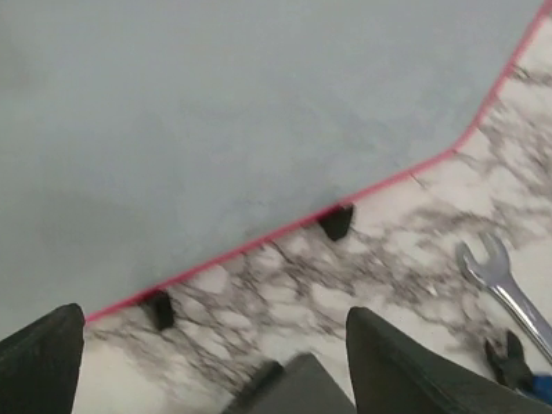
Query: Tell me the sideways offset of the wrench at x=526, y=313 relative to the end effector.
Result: right: 23.4 cm
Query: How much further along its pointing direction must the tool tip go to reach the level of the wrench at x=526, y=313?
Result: 15.3 cm
